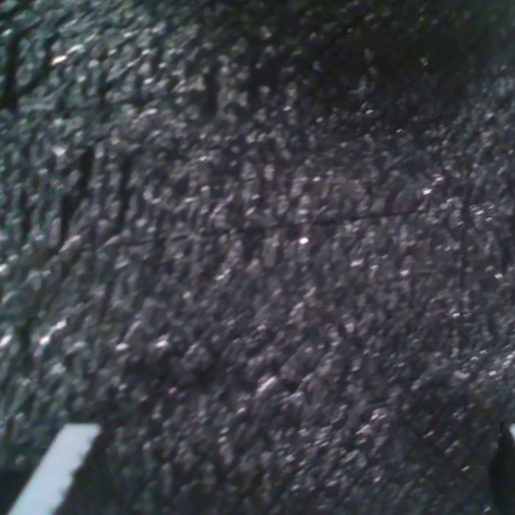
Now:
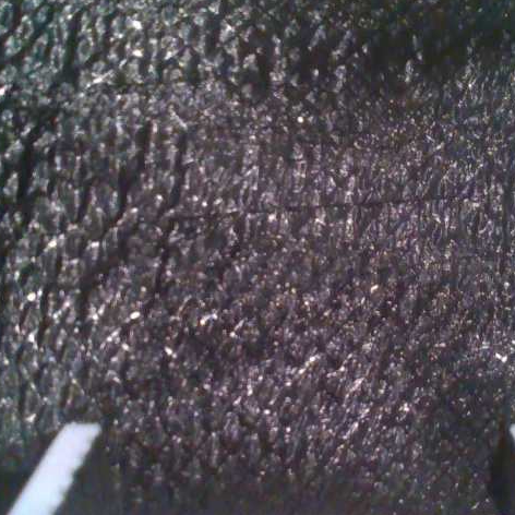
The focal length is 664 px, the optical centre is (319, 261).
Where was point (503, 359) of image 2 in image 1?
[464, 377]
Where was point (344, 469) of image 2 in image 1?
[300, 498]
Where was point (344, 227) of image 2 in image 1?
[297, 247]
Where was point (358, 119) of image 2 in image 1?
[309, 136]
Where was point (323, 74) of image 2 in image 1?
[273, 92]
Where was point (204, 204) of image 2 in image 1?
[151, 228]
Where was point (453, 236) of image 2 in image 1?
[411, 252]
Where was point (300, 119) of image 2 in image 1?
[250, 138]
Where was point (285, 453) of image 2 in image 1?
[238, 483]
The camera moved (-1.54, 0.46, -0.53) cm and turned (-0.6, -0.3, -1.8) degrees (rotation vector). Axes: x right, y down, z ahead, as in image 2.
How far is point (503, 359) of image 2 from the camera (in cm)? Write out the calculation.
Same point in image 1: (464, 377)
Lens distortion: small
Corrected for the turn = (464, 377) rotated by (0.6, 0.3, 1.8) degrees = (464, 375)
Disparity in x = 464 - 503 = -39 px
Pixels from centre = 464 - 319 = 145 px
Depth = (focal length * move right - pixels from centre * move ahead) / disparity = (664 * (-1.54) - 145 * (-0.53)) / (-39) = (-1022.56 - (-76.85)) / (-39) = -945.71 / (-39) = 24.2 cm
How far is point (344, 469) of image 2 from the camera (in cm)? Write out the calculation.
Same point in image 1: (300, 498)
Lens distortion: small
Corrected for the turn = (300, 498) rotated by (0.6, 0.3, 1.8) degrees = (296, 489)
Disparity in x = 296 - 344 = -48 px
Pixels from centre = 296 - 319 = -23 px
Depth = (focal length * move right - pixels from centre * move ahead) / disparity = (664 * (-1.54) - (-23) * (-0.53)) / (-48) = (-1022.56 - 12.19) / (-48) = -1034.75 / (-48) = 21.6 cm
